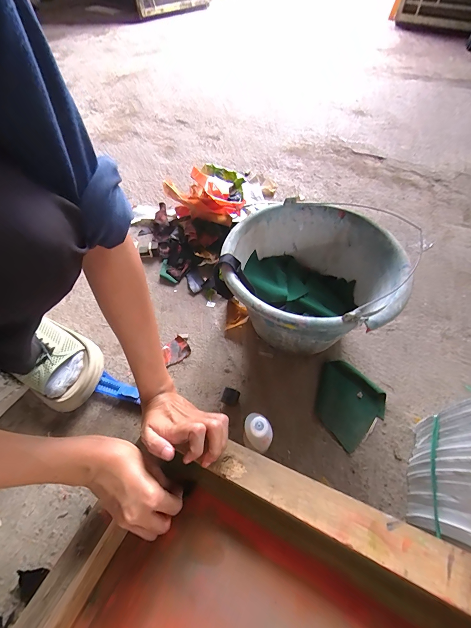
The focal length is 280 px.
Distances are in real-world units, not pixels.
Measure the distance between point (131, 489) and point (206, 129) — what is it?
1.013 meters

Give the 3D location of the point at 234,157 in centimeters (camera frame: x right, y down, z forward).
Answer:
(-0.3, -45.7, 82.4)

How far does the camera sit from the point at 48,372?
40.2 cm

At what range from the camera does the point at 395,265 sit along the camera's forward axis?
39.9 centimetres

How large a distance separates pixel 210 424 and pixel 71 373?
0.814 ft

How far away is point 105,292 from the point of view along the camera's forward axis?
30.8 cm

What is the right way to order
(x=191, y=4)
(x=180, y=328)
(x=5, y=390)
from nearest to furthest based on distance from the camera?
(x=5, y=390), (x=180, y=328), (x=191, y=4)

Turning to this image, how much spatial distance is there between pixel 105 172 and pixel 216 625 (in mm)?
413

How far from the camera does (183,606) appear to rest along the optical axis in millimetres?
268

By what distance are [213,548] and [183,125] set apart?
42.45 inches

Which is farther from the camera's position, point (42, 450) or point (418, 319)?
point (418, 319)

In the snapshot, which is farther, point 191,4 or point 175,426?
point 191,4

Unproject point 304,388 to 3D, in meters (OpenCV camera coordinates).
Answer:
(0.107, 0.116, 0.437)

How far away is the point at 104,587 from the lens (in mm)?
302

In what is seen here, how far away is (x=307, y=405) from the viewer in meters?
0.423

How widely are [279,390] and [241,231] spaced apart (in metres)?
0.248

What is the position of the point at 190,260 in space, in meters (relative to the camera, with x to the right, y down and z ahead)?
(-0.092, -0.110, 0.578)

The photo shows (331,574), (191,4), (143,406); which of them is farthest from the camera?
(191,4)

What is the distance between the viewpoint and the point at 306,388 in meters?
0.437

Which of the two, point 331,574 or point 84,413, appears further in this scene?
point 84,413

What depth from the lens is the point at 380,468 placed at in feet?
1.250

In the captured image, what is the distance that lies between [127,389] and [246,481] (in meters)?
0.230

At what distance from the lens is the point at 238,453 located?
0.314 m
